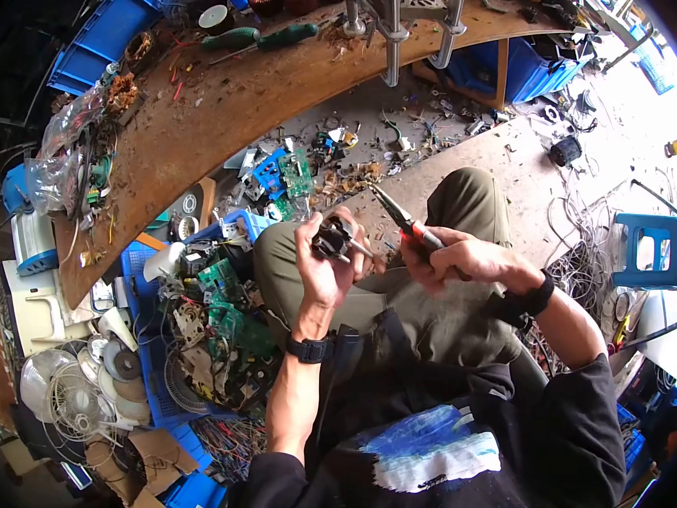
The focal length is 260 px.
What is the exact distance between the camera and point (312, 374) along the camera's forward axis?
346 mm

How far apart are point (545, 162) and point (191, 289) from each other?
4.708ft

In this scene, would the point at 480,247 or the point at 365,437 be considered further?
the point at 365,437

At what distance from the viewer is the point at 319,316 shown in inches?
12.74

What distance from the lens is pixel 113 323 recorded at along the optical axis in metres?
0.732

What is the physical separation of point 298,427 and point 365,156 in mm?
931

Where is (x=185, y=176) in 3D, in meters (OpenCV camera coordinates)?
(-0.219, -0.113, 0.316)

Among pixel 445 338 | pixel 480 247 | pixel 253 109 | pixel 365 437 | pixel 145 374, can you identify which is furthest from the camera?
pixel 145 374

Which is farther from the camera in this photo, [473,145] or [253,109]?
[473,145]

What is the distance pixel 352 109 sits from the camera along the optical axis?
99.7 cm

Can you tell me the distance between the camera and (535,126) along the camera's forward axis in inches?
32.89

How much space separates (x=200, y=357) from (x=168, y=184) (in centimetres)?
45.2

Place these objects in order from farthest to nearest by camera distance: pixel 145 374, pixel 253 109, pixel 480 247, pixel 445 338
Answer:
pixel 145 374, pixel 445 338, pixel 253 109, pixel 480 247

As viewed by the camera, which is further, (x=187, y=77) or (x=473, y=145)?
(x=473, y=145)

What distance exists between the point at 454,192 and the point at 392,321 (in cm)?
27.5

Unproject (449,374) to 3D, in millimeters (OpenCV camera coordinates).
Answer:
(180, 192, 359)

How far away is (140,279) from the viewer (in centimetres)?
91.3

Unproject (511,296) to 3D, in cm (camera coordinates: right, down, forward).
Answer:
(24.4, 5.9, 30.4)

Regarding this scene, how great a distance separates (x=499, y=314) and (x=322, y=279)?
0.268m

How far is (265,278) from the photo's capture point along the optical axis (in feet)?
1.692

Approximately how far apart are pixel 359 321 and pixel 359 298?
43 millimetres

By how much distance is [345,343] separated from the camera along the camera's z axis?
0.360 m

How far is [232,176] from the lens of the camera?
1066 millimetres
